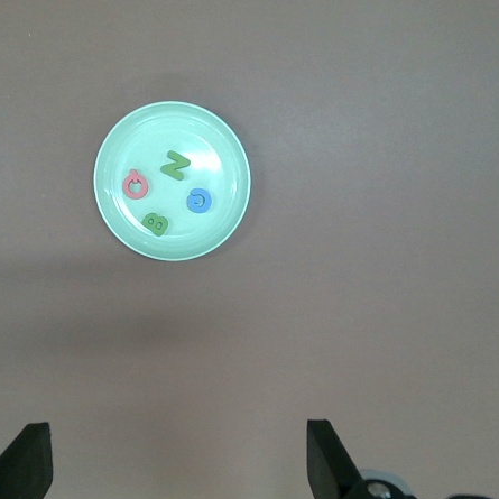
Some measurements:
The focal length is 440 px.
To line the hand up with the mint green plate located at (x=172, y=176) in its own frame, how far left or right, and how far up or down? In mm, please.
32 mm left / 135 mm up
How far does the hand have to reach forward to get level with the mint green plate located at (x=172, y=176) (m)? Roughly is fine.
0.42 m
